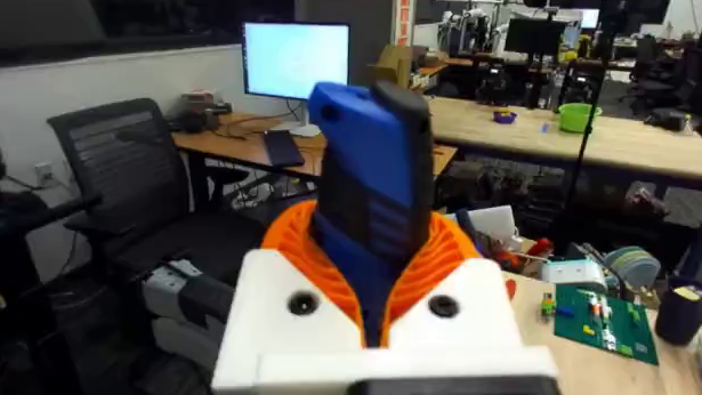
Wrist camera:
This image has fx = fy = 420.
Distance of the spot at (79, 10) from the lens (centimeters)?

~197 centimeters

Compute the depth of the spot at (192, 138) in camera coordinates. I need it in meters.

~1.98 meters

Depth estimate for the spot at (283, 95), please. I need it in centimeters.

~209 centimeters

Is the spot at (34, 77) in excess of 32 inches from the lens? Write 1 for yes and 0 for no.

1

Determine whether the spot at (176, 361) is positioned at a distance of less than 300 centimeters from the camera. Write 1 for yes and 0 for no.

1

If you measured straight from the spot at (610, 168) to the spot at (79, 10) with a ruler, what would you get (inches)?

~102 inches

